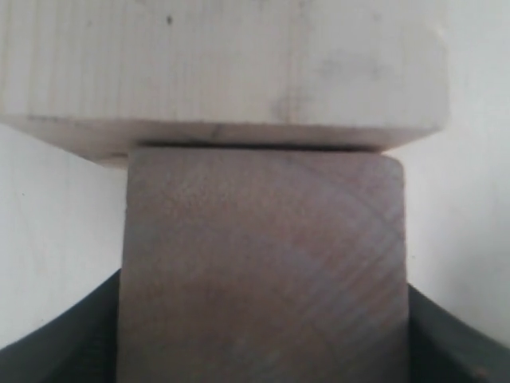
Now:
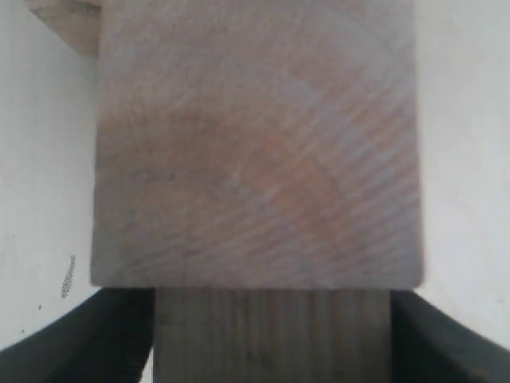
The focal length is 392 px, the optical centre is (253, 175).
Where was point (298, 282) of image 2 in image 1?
out of view
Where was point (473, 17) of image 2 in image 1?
[474, 95]
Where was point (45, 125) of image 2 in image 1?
[69, 197]
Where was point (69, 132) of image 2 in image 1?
[93, 204]
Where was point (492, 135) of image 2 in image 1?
[494, 205]
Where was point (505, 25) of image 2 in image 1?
[504, 102]
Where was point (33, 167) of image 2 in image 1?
[57, 238]
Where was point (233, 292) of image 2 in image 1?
out of view
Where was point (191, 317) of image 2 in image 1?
out of view
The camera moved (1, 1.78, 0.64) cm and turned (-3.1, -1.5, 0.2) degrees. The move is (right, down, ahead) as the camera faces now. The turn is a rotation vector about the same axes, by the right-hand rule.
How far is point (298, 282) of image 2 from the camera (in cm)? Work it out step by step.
Same point in image 1: out of view, so can't triangulate
Depth ≈ 7.7 cm
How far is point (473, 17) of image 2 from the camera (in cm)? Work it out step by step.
Same point in image 1: (474, 95)
Lens distortion: small
Corrected for the turn = (474, 95) rotated by (3.1, 1.5, -0.2) degrees = (490, 70)
Shift in y = 70 − 17 = 53 px
Pixels from centre = 70 − 175 = -105 px
Depth = (focal length × move down − pixels from centre × move ahead) / shift = (392 × 1.78 − (-105) × 0.64) / 53 = (697.76 − (-67.2)) / 53 = 764.96 / 53 = 14.4 cm
